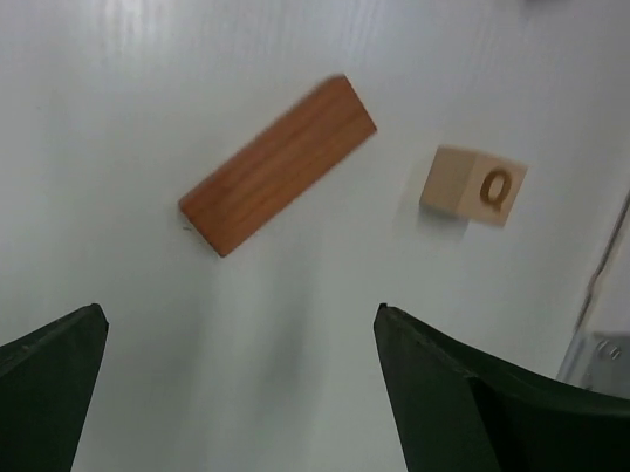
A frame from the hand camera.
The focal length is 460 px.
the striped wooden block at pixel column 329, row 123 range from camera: 8 inches.
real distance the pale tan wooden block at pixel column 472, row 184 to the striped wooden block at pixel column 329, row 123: 3 inches.
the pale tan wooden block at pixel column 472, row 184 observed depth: 8 inches.
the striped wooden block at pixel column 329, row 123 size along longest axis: 3 inches.
